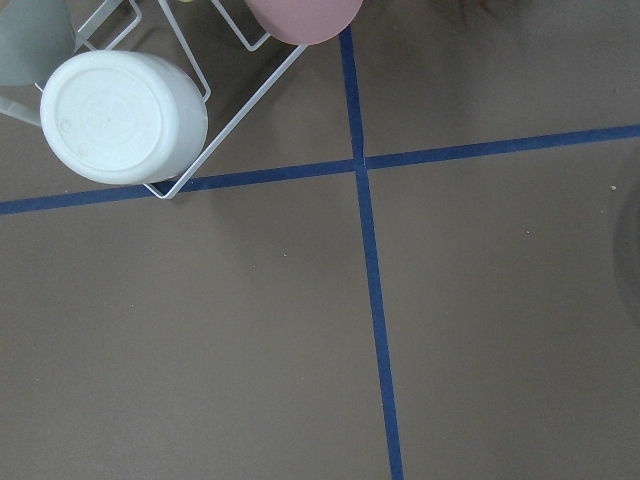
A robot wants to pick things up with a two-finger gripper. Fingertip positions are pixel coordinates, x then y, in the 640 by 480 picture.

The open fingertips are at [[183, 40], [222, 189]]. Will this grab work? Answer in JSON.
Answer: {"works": false, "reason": "slips"}

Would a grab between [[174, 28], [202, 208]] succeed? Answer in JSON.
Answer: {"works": false, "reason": "slips"}

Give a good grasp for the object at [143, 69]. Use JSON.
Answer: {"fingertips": [[99, 201], [170, 44]]}

